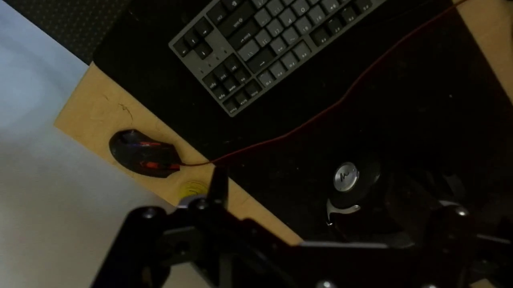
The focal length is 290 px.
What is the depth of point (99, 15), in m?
0.976
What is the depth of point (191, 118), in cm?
45.8
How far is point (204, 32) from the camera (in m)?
0.374
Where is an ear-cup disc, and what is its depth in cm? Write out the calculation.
Location: (346, 177)
Edge pixels: (338, 191), (353, 163)
Apparent size = √((353 − 338)² + (191 − 163)²) = 32 px
True size ≈ 4.5 cm
Distance = focal length × true size / apparent size = 290 × 4.5 / 32 = 40.8 cm
